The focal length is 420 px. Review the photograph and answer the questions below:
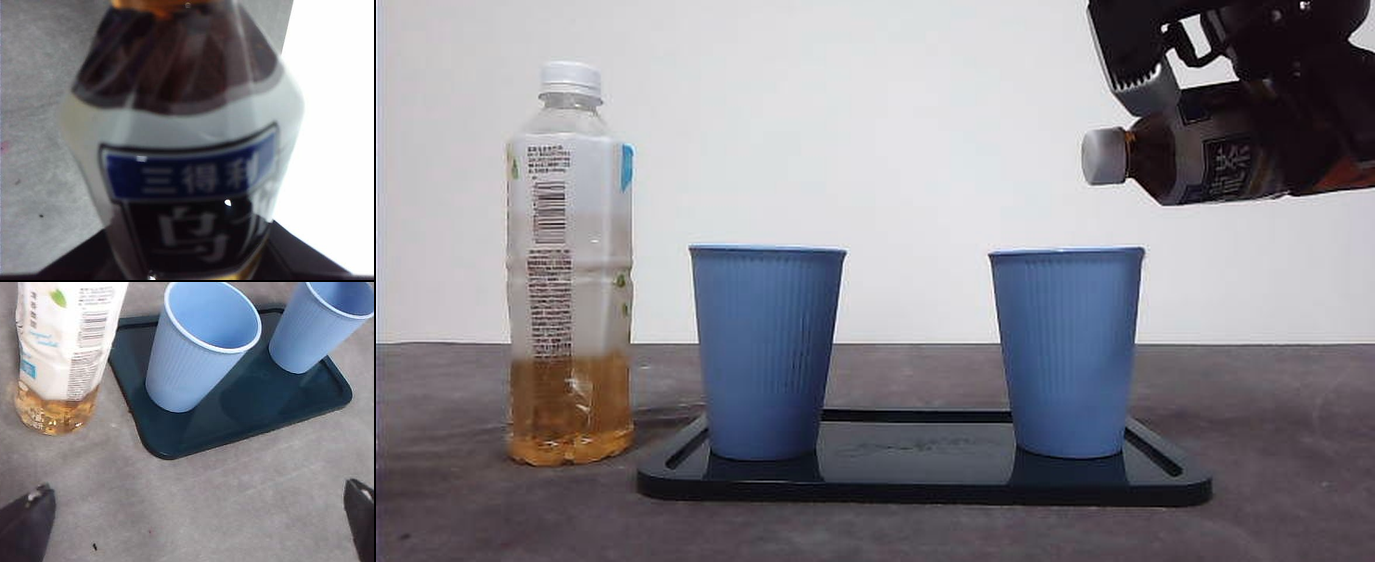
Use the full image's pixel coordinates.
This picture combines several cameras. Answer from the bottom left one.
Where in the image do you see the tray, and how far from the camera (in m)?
(240,406), 0.434 m

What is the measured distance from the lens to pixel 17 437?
1.130ft

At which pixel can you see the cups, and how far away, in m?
(199, 341), 0.305 m

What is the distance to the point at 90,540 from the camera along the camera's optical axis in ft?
1.060

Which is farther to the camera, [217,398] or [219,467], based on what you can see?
[217,398]

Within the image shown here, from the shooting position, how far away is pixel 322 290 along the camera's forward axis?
449 millimetres

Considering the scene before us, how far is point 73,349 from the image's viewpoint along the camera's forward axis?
263 millimetres

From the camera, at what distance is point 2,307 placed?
0.404 meters

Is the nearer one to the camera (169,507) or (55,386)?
(55,386)

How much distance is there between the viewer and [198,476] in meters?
0.379

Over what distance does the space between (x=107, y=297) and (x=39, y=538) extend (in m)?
0.159

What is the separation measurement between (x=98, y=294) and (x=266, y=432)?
0.251m

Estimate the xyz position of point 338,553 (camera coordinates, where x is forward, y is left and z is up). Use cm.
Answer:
(38.5, -13.6, -11.8)

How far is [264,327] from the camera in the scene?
0.515 metres

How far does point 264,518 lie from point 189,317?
7.54 inches

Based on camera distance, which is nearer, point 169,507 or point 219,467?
point 169,507

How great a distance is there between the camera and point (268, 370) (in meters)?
0.475

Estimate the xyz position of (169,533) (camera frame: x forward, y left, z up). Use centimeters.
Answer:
(34.5, 1.4, -8.9)

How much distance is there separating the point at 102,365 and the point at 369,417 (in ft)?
1.107
